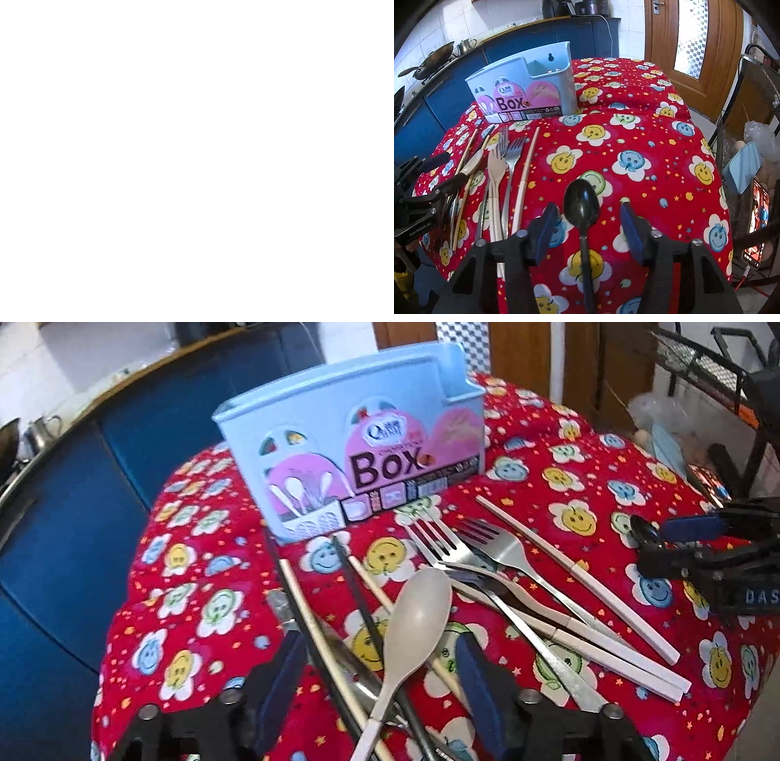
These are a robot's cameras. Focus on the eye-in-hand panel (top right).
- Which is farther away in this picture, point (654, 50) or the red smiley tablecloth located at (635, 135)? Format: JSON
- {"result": "point (654, 50)"}
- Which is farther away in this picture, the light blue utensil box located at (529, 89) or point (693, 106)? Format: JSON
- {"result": "point (693, 106)"}
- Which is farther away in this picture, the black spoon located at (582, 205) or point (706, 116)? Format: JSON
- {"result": "point (706, 116)"}
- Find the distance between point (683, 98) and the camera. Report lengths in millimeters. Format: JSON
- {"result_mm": 1075}
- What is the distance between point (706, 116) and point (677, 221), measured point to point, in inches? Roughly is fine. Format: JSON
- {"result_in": 59}
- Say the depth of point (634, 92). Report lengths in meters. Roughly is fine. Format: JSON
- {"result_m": 0.23}
